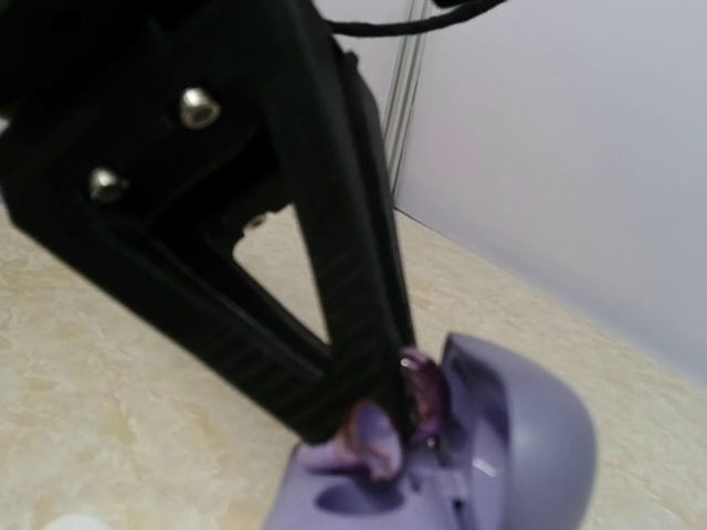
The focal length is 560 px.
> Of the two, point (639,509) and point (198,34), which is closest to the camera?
point (198,34)
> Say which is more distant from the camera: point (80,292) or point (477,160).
point (477,160)
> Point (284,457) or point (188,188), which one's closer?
point (188,188)
